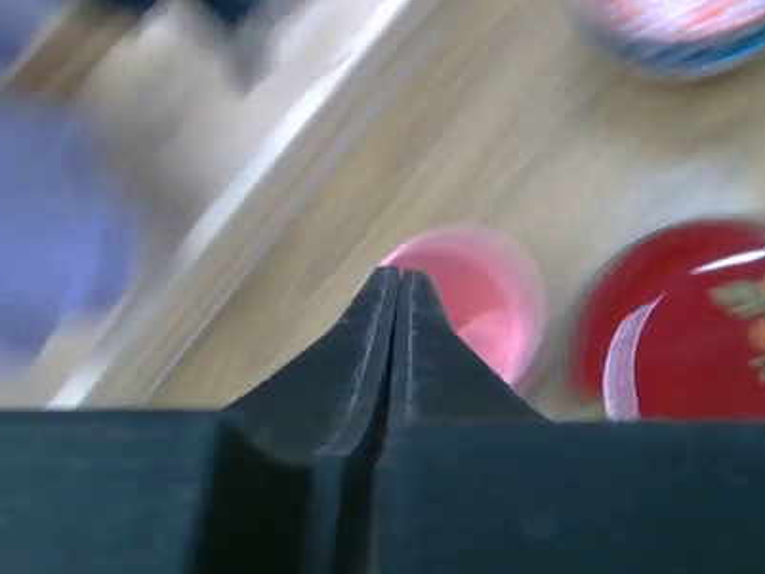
how far in front of the tool tip is the red plate @ <725, 317>, along the approach
~10.8 cm
how far in front of the tool tip is the pink cup @ <489, 287>, along the approach
~9.6 cm
how far in front of the tool tip is the wooden clothes-rack tray @ <226, 210>, along the approach
~18.4 cm
Operator check: the wooden clothes-rack tray @ <226, 210> left or right of TCP?
left
The red plate @ <725, 317>, left of the hand or right of it?
right
How far left/right must the TCP travel to sit in line with the pink cup @ <489, 287>?
right: 3.1 cm
